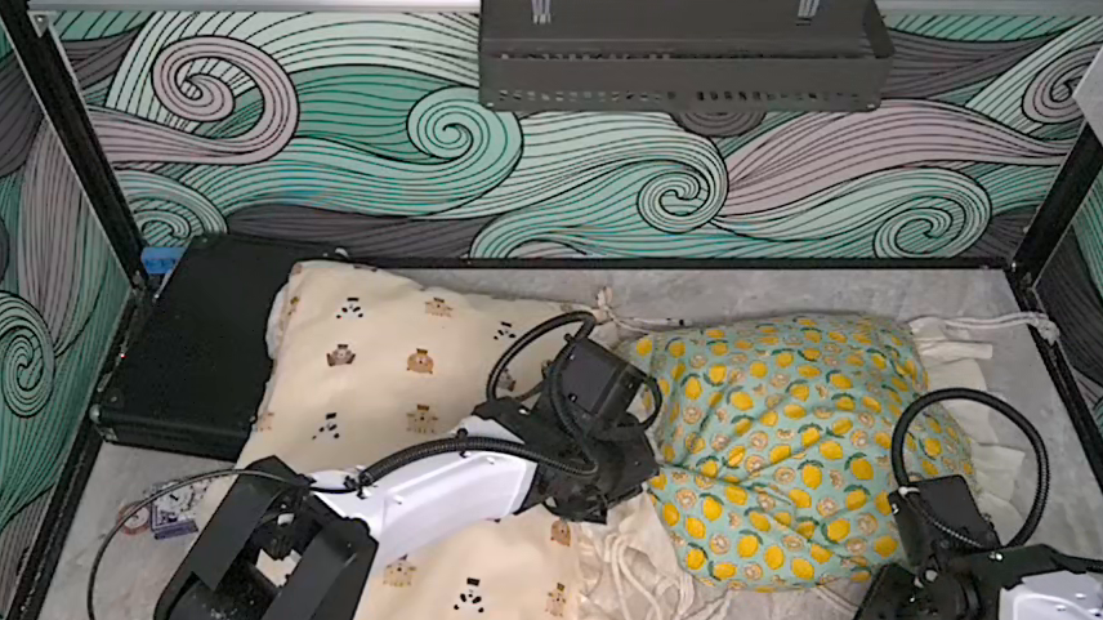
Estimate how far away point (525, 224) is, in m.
1.226
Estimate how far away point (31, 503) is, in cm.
103.7
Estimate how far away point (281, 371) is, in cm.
96.8
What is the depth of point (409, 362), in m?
0.955
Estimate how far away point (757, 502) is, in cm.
88.6
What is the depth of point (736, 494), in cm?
89.5
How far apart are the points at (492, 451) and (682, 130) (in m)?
0.629
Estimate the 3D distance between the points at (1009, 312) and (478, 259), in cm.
68.8
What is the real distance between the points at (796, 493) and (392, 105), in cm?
63.5
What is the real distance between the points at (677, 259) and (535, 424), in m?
0.634
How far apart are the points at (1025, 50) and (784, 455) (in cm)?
54.2
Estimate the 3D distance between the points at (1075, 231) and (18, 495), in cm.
128.8
